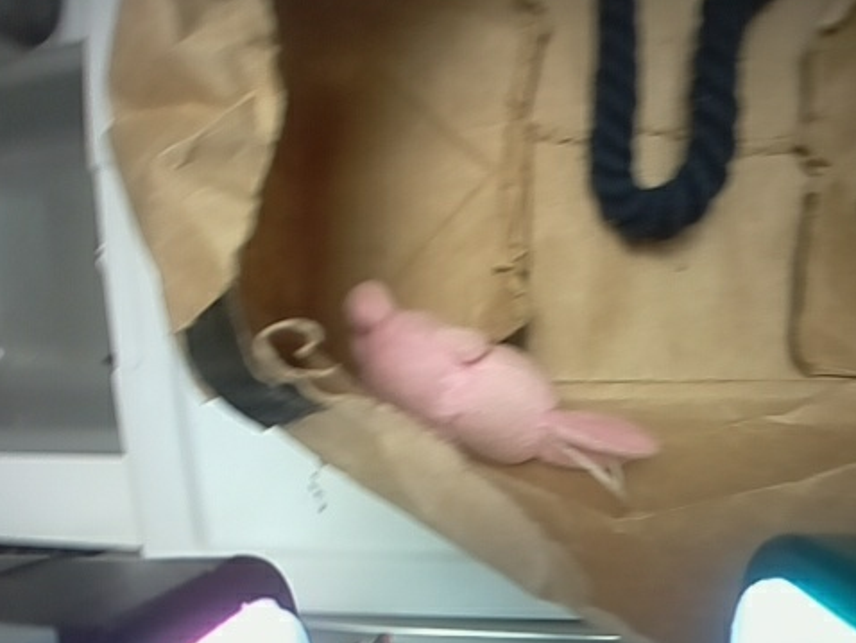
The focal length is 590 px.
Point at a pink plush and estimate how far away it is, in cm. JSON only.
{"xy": [487, 396], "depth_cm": 17.9}
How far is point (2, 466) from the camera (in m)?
0.277
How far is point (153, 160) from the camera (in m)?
0.118
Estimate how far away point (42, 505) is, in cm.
27.7
